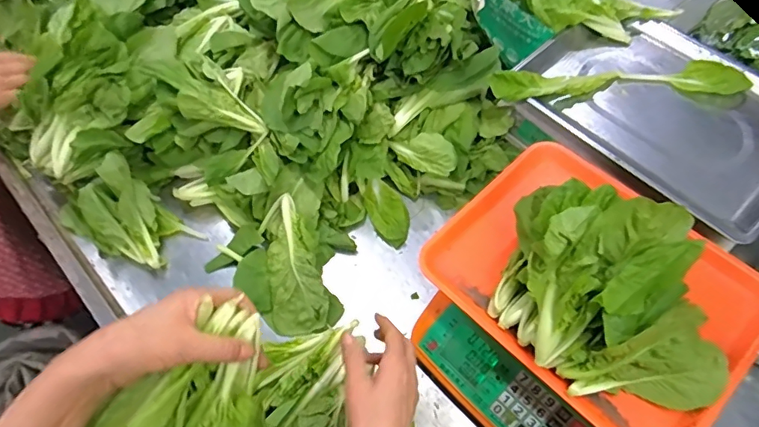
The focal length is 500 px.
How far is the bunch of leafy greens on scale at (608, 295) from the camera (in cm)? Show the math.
Endpoints: (487, 312), (703, 312)
True size ≈ 19.3 cm
Size in pixels = 703 - 487 = 216 px
Distance from the camera = focal length × true size / size in pixels = 500 × 19.3 / 216 = 44.7 cm
